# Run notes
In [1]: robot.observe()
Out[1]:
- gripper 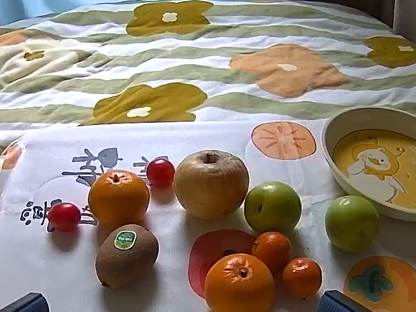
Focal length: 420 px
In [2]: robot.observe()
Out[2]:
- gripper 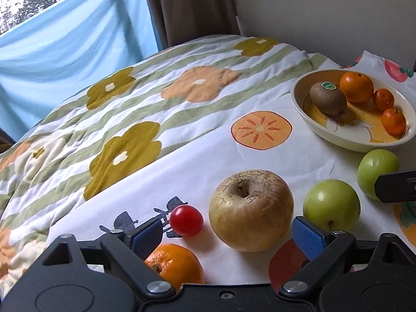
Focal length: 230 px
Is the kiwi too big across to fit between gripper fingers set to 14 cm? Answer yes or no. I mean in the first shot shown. No
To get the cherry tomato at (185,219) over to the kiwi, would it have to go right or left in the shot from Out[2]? Right
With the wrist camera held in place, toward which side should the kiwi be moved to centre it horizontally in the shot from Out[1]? Right
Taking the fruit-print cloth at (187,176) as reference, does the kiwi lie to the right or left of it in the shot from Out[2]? Right
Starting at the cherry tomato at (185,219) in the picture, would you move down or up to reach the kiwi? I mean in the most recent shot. Up
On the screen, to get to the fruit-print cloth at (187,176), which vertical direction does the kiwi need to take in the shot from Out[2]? Down
